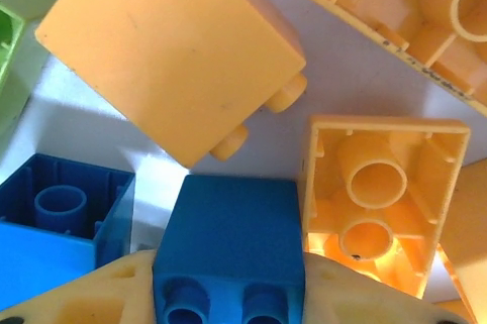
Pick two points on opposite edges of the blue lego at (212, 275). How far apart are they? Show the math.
Actual size ≈ 3.0 cm
Edges: (154, 275), (304, 275)
Apparent size = 304 − 154 = 150 px
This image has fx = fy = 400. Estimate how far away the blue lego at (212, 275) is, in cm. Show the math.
Depth = focal length × actual size / apparent size = 400 × 3.0 / 150 = 8.0 cm
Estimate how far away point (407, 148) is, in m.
0.09
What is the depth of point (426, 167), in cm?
9.0
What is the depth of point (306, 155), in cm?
8.9
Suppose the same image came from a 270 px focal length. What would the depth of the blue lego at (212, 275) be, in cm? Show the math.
Depth = focal length × actual size / apparent size = 270 × 3.0 / 150 = 5.4 cm
